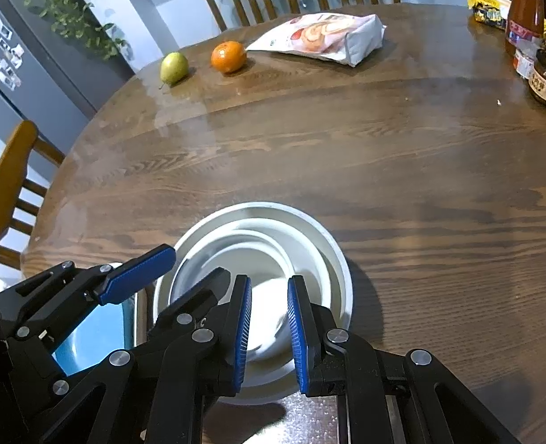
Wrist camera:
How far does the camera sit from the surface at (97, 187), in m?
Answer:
Close to 0.390 metres.
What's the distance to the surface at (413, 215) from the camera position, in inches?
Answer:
The depth is 8.8 inches.
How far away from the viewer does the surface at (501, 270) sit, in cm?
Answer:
The camera is 17.4 centimetres from the surface at (501, 270).
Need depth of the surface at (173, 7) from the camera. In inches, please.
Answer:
41.9 inches.
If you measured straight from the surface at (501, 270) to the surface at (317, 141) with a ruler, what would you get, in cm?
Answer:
Estimated: 23.3 centimetres.
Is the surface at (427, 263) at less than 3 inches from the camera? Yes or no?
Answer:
no
